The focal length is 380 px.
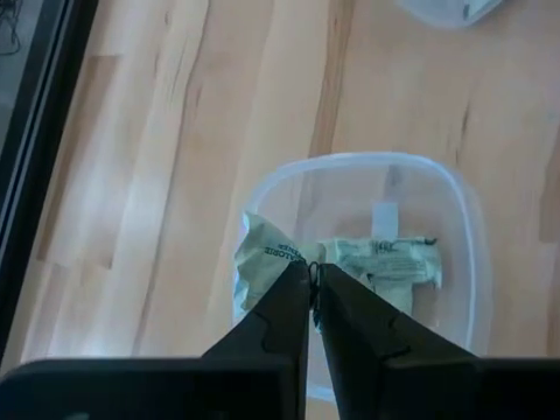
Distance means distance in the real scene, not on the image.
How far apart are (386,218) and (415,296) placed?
0.123 ft

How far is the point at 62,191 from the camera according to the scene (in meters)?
0.299

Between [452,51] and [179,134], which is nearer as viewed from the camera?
[452,51]

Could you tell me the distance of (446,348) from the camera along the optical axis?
6.1cm

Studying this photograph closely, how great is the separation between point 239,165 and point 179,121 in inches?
2.46

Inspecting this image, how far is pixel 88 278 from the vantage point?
0.876 ft

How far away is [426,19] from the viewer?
0.184m

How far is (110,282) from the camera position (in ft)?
0.839

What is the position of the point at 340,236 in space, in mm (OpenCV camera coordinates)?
(30, 13, 187)

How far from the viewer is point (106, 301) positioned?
25.4 centimetres

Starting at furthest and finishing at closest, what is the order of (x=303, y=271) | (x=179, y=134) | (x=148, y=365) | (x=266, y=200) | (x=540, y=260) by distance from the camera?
1. (x=179, y=134)
2. (x=266, y=200)
3. (x=540, y=260)
4. (x=303, y=271)
5. (x=148, y=365)

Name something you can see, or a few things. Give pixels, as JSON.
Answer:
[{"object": "clear cup", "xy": [463, 233]}]

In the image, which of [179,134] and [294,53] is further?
[179,134]

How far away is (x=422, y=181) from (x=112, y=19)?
0.936 ft

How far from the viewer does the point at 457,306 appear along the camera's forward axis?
15.9cm

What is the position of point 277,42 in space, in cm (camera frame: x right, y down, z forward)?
(-0.2, -10.2, 23.1)

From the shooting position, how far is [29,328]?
0.286m

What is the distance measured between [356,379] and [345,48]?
0.608 ft
